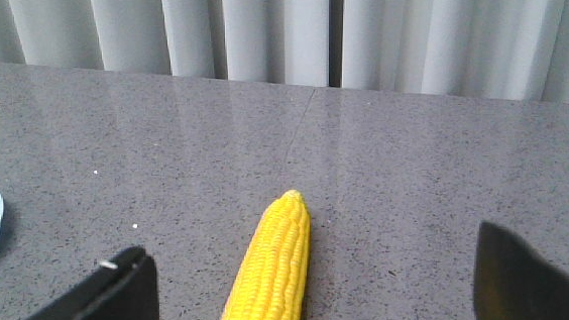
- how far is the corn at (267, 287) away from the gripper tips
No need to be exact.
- 9 in.
